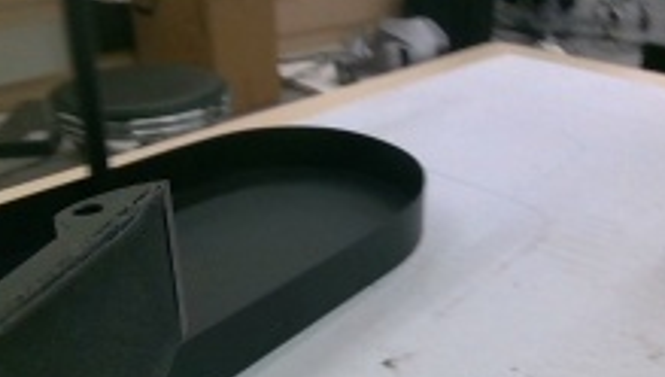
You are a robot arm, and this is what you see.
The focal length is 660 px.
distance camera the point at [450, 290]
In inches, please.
The depth is 12.6 in.

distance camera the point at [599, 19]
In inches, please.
The depth is 145.5 in.

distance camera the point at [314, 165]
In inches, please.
The depth is 17.7 in.

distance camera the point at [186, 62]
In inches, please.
The depth is 94.5 in.

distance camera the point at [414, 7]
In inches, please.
The depth is 125.7 in.

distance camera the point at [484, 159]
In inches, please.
The depth is 18.2 in.

